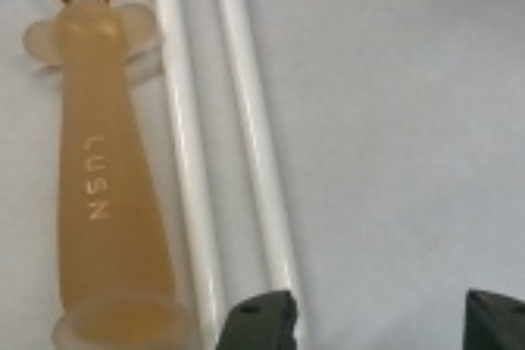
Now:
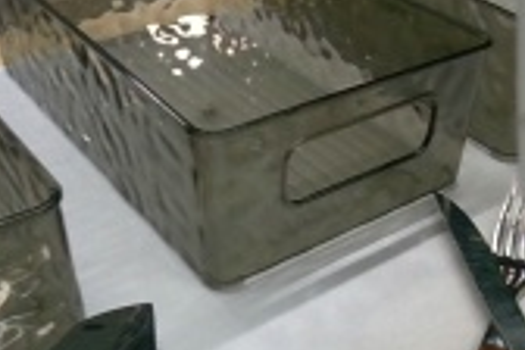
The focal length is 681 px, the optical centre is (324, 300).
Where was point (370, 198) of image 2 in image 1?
out of view
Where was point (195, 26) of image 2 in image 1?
out of view
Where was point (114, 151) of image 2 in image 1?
out of view
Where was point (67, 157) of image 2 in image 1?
out of view
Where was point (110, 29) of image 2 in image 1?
out of view
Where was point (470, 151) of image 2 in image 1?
out of view
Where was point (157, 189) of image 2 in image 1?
out of view
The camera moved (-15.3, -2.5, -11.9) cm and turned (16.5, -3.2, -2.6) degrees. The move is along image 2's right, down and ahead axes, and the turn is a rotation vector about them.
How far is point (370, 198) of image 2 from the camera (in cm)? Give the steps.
In image 1: out of view, so can't triangulate
Depth: about 31.4 cm
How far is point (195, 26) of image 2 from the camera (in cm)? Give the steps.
In image 1: out of view, so can't triangulate
Depth: about 47.6 cm
